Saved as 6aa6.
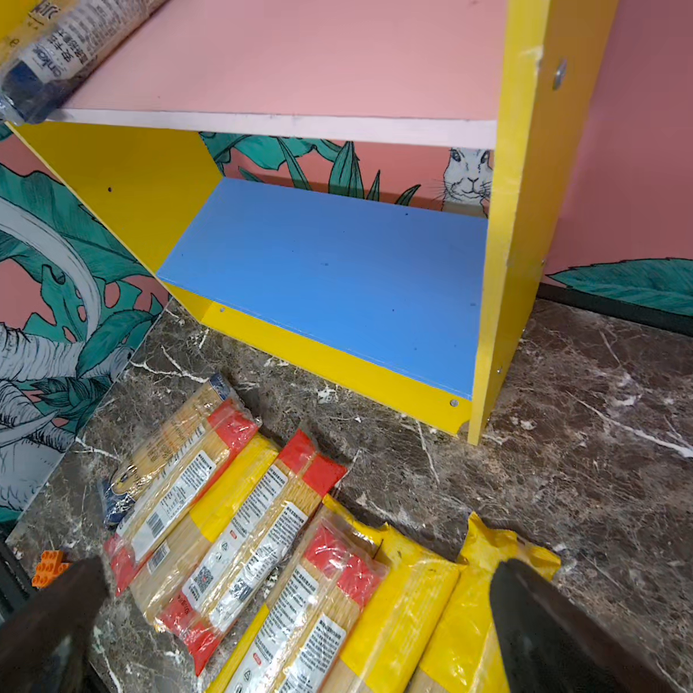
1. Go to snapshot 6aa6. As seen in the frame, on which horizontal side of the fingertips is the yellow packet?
Right
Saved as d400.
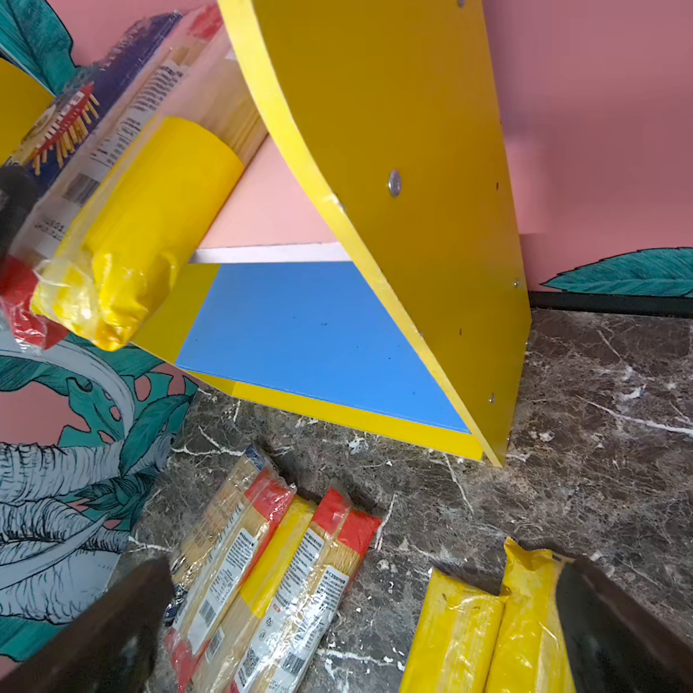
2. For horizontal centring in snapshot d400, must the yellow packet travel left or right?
Left
